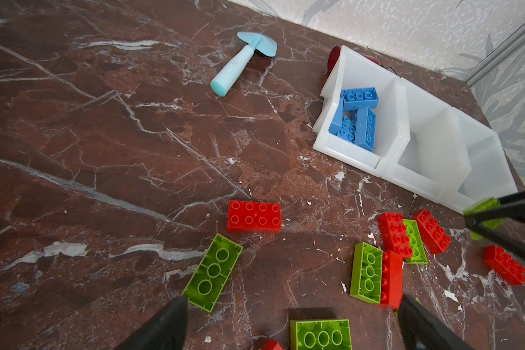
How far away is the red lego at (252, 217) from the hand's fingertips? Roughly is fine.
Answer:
7 inches
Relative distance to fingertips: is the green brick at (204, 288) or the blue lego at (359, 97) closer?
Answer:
the green brick
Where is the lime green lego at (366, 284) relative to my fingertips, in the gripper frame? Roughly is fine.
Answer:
4 inches to the right, 5 inches down, 5 inches forward
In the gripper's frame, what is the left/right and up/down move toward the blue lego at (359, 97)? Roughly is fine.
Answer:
5 inches to the right, 2 inches up
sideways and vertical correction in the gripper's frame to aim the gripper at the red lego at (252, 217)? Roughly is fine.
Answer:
2 inches to the left, 2 inches down
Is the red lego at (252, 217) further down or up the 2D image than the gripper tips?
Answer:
up
